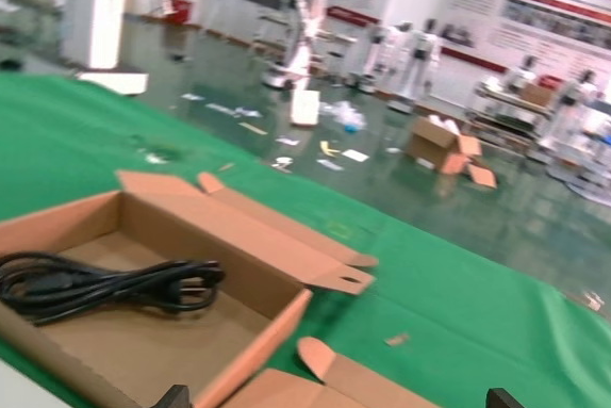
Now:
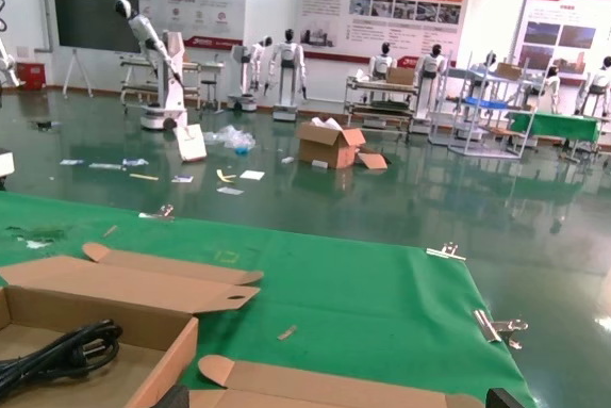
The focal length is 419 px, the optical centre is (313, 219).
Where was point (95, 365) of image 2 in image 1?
[189, 306]
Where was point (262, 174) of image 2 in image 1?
[365, 157]
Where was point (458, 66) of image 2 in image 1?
[605, 99]
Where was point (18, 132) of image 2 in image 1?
[156, 59]
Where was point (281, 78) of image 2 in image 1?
[408, 67]
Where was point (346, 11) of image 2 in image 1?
[498, 13]
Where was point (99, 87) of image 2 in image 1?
[233, 35]
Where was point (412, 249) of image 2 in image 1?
[544, 286]
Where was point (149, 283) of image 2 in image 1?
[259, 234]
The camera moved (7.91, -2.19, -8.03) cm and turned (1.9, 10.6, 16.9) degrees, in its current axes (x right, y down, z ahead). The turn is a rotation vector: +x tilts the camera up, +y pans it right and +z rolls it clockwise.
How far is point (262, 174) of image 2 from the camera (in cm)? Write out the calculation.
Same point in image 1: (365, 157)
Lens distortion: small
With the camera's turn undone = (365, 157) rotated by (-1.9, -10.6, -16.9) degrees = (270, 170)
Parallax in x = 270 - 262 = 8 px, too small to triangulate
Depth by eye ≈ 408.7 cm
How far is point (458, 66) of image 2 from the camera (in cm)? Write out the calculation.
Same point in image 1: (605, 99)
Lens distortion: small
With the camera's turn undone = (605, 99) rotated by (-1.9, -10.6, -16.9) degrees = (462, 63)
Parallax in x = 462 - 458 = 4 px, too small to triangulate
Depth by eye ≈ 694.6 cm
